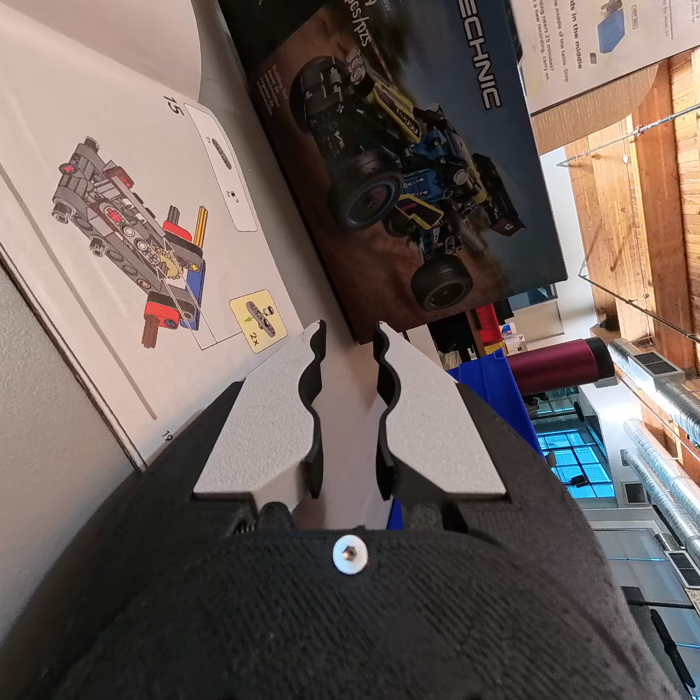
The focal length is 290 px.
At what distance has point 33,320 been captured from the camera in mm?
71

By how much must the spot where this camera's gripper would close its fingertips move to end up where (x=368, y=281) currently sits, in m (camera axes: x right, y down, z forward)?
(0.013, -0.034, 0.055)

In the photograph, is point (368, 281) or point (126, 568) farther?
point (368, 281)

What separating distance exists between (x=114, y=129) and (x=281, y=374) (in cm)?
9.9

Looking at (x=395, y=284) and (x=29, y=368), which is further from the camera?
(x=395, y=284)

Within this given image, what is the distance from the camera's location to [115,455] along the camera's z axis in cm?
7.8

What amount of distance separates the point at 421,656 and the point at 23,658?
76 millimetres

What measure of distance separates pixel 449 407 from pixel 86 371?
0.10 meters

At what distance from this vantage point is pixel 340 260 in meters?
0.21

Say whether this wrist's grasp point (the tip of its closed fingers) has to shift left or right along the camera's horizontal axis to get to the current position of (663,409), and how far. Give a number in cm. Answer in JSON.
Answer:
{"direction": "right", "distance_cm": 430.3}

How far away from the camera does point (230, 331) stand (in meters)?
0.12

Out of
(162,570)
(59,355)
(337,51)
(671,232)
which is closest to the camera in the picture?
(162,570)

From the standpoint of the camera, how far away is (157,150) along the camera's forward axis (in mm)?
111

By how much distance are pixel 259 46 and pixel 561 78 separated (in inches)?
10.03

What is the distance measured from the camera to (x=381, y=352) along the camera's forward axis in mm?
123

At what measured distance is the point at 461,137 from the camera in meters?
0.16

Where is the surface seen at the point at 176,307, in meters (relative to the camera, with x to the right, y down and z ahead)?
(-0.061, -0.015, 0.103)

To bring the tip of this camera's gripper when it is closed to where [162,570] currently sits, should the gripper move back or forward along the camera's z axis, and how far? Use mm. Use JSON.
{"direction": "back", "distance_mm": 102}

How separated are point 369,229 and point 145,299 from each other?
0.14 meters

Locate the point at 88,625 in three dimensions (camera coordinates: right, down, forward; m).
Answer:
(-0.040, 0.042, 0.045)

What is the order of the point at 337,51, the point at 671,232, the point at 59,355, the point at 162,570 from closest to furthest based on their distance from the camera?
1. the point at 162,570
2. the point at 59,355
3. the point at 337,51
4. the point at 671,232

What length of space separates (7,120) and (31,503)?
0.305 ft

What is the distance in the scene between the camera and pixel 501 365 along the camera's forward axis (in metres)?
0.31

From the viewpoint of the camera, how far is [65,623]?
6.0 cm

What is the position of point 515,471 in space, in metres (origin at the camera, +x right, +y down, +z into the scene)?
(0.038, 0.028, 0.068)

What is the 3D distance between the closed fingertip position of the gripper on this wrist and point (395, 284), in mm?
66

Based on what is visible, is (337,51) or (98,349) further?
(337,51)
